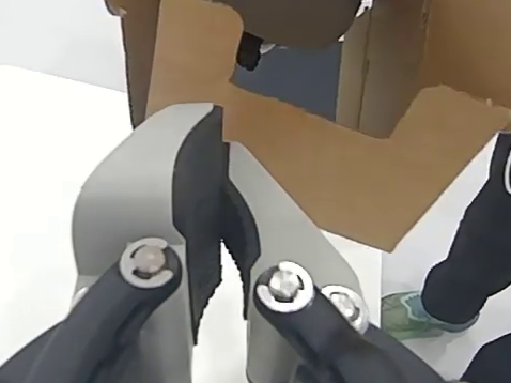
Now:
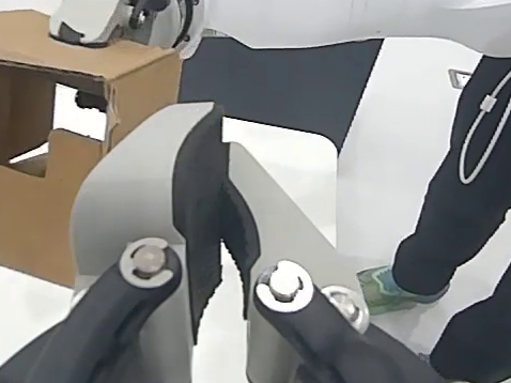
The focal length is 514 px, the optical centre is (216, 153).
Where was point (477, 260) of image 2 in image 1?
[509, 291]
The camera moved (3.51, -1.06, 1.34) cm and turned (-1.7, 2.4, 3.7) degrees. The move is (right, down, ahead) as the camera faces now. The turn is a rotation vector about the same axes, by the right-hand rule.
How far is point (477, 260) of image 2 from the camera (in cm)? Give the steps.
Match in image 1: (509, 291)
Lens distortion: too large to triangulate
Depth ≈ 145.5 cm
